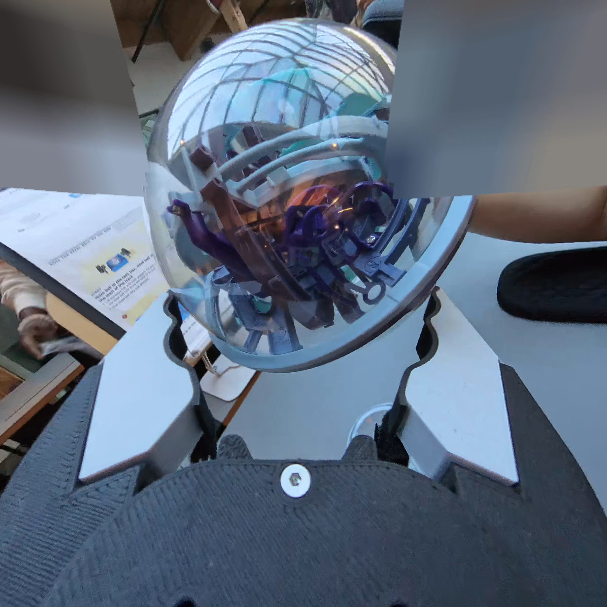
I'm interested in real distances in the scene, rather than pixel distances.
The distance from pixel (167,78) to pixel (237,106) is 587 centimeters.
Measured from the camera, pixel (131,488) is 5 centimeters away.
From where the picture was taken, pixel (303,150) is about 9 centimeters away.
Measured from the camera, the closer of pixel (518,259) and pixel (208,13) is pixel (518,259).
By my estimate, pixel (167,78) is 417 centimeters from the camera.
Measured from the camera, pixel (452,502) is 5 centimeters away.
